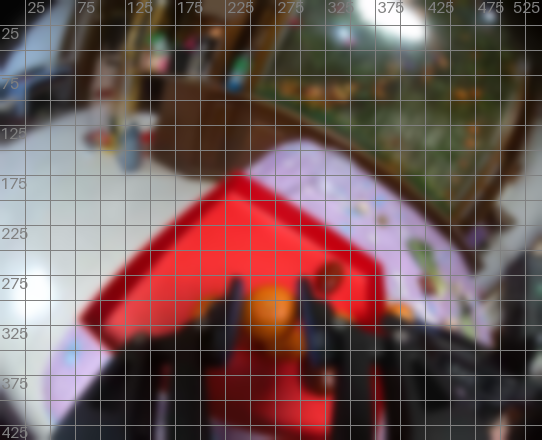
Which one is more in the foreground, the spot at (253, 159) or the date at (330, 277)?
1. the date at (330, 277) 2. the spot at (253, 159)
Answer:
1
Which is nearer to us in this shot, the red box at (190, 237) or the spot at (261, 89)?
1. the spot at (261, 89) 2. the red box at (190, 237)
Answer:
2
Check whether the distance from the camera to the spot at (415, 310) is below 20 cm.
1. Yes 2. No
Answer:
2
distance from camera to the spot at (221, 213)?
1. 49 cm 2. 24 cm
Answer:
2
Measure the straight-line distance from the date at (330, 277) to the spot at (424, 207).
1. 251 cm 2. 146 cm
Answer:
2
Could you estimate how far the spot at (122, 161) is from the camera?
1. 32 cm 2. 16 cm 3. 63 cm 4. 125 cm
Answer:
4
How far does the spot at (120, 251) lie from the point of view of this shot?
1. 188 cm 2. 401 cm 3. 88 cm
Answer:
3
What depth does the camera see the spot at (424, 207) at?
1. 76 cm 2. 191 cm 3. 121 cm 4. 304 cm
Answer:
3
